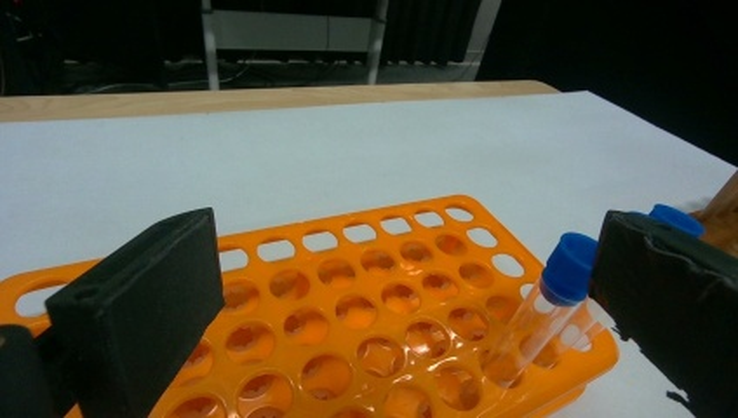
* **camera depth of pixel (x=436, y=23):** 238.5 cm
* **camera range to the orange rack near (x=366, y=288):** 17.4 cm
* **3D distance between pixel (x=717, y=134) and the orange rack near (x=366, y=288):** 103.9 cm
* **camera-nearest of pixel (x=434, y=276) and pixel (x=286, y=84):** pixel (x=434, y=276)
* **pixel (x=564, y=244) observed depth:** 11.2 cm
